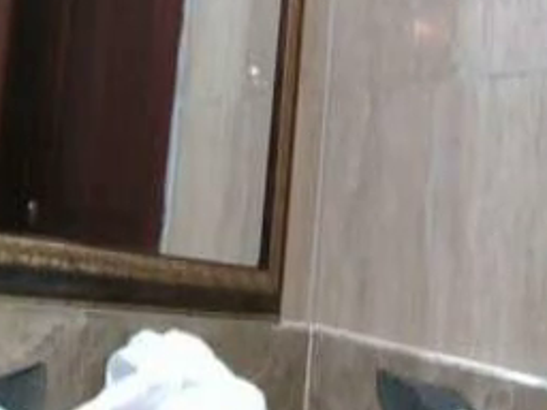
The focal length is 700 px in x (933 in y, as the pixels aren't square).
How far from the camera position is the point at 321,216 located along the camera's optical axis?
41.68 inches

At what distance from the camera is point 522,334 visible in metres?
0.867

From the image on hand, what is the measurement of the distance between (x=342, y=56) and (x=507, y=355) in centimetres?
39.8

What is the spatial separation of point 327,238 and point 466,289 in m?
0.214

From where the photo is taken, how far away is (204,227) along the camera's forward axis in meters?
1.195

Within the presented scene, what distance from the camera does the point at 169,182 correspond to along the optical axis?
1259 mm

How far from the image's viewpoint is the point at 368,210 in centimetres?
101.3

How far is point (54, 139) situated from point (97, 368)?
1018 mm

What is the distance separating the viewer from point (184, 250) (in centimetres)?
121.3

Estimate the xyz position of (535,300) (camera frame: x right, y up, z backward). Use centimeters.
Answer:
(30.0, -8.1, -86.4)

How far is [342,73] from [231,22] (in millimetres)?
247

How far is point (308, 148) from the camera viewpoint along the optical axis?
1.065 meters

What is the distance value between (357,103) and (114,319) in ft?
1.520

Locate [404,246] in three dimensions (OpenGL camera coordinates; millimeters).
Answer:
(172, -40, -972)

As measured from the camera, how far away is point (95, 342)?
0.737m

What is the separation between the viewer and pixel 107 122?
1.529 metres

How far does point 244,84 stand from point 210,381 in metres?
0.590

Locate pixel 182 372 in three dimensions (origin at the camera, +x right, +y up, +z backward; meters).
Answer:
(-0.089, -0.119, -0.665)
